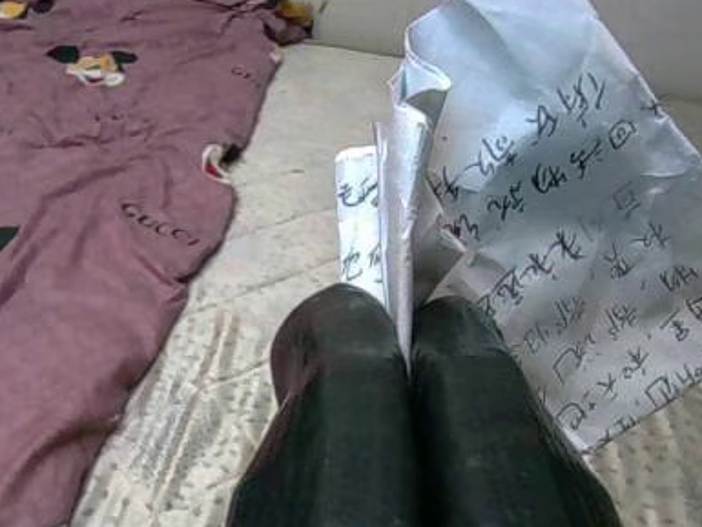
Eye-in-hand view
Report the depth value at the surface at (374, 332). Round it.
The surface at (374, 332) lies at roughly 0.08 metres from the camera.
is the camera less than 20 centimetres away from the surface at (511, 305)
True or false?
true
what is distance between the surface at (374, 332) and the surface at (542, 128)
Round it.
From the surface at (374, 332) to the surface at (542, 128) it is 0.04 metres.
